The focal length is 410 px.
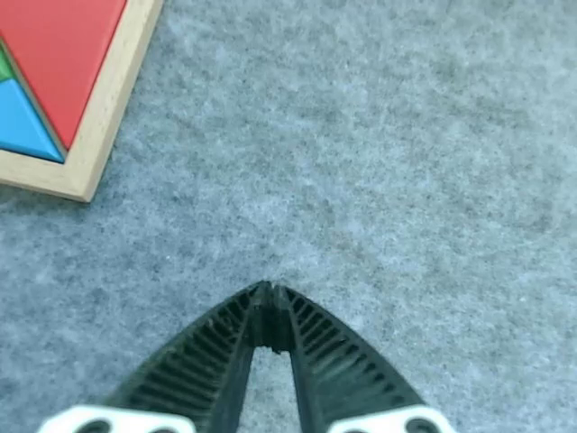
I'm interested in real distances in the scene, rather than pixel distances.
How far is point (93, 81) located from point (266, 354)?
0.376 ft

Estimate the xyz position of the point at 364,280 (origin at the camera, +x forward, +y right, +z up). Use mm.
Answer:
(150, 24, -24)

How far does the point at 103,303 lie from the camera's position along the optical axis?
136mm

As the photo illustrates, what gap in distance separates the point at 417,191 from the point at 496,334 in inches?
2.37

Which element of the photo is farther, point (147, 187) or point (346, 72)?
point (346, 72)

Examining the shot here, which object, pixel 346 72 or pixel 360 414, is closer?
pixel 360 414

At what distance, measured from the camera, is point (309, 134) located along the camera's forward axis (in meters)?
0.161

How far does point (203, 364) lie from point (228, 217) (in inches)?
2.66

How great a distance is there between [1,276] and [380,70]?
160mm

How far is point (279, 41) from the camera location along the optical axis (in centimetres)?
16.9

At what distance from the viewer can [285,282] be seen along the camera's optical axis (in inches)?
5.75

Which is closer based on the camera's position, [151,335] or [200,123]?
[151,335]

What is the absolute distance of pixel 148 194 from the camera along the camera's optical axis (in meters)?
0.148

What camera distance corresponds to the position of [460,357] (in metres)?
0.148

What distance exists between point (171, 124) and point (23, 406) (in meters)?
0.105

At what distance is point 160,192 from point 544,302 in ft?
0.492

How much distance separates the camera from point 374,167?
0.527ft

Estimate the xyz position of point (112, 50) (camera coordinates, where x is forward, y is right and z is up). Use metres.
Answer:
(0.150, -0.069, 0.061)

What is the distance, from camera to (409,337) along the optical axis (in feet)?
0.484

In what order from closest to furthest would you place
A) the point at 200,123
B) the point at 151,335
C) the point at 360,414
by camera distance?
the point at 360,414, the point at 151,335, the point at 200,123

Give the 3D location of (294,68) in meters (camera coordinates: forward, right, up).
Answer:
(0.167, -0.002, 0.061)

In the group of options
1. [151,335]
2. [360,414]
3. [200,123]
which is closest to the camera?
[360,414]

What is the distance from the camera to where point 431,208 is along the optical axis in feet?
0.523
